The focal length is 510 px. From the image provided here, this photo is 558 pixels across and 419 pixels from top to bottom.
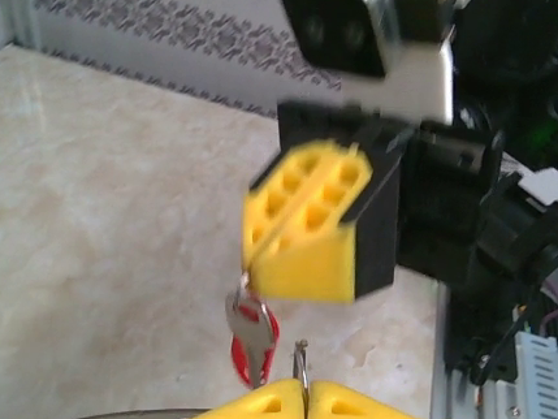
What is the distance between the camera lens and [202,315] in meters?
0.49

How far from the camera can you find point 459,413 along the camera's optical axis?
44.7 cm

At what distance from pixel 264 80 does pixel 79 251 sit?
42.2 centimetres

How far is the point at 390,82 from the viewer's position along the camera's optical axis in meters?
0.21

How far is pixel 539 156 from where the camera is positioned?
0.30 meters

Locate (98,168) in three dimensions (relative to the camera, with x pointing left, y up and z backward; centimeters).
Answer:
(21.9, 4.9, -63.2)

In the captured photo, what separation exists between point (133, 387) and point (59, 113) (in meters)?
0.43

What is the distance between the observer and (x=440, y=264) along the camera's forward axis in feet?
0.72

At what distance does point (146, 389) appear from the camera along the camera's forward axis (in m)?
0.42

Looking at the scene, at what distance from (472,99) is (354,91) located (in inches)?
3.03

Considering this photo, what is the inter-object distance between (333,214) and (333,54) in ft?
0.22

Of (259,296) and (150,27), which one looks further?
(150,27)

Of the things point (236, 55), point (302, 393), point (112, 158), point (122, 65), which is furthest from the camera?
point (122, 65)

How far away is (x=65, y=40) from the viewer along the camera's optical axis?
88.5 centimetres

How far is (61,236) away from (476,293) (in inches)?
16.96

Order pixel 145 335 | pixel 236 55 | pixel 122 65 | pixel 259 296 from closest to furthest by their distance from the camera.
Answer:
pixel 259 296
pixel 145 335
pixel 236 55
pixel 122 65

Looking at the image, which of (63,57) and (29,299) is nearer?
(29,299)

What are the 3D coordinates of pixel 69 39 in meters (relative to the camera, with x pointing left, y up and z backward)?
(0.352, 0.285, -0.880)

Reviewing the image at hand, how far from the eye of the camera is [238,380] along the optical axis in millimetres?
443

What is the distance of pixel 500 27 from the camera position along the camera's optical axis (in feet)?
0.76

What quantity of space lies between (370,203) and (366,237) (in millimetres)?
13

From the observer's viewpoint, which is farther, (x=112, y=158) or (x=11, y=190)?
(x=112, y=158)

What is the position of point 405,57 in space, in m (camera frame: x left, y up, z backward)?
(-0.049, 0.058, -0.196)
